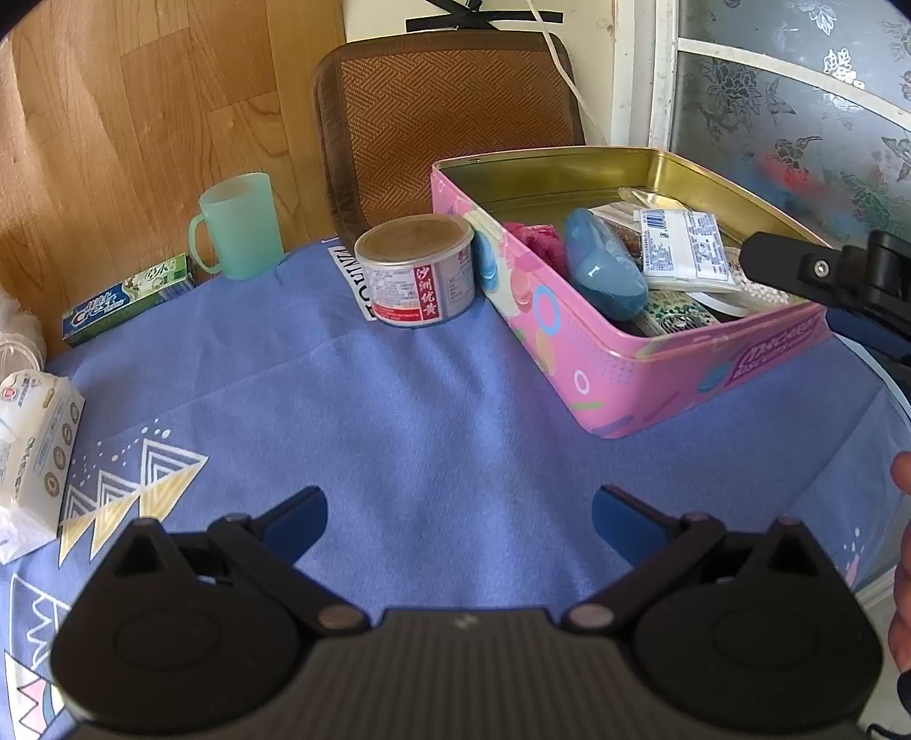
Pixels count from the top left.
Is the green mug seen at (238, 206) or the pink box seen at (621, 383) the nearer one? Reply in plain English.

The pink box, I think.

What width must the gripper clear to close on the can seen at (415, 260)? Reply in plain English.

roughly 7 centimeters

